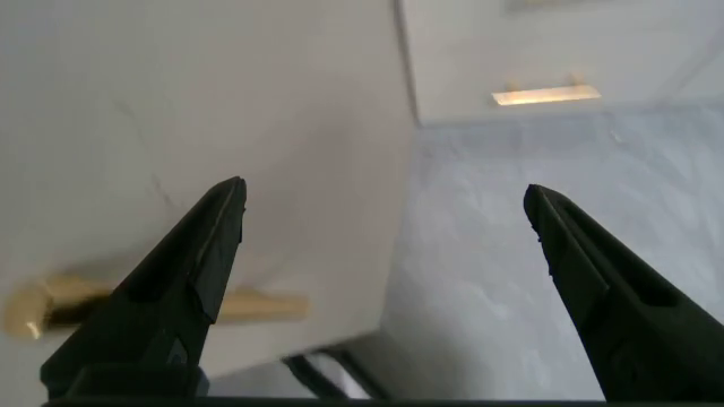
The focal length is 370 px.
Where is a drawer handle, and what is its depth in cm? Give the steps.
Pixel: (579, 92)
Endpoints: (495, 100), (597, 90)
Apparent size = sqrt((597 - 495)**2 + (100 - 90)**2) = 102 px
Actual size ~ 14.4 cm
Distance from the camera = focal length * actual size / apparent size = 370 * 14.4 / 102 = 52.2 cm
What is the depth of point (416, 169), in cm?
81.6
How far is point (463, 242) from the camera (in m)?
0.75
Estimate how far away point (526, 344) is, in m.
0.67
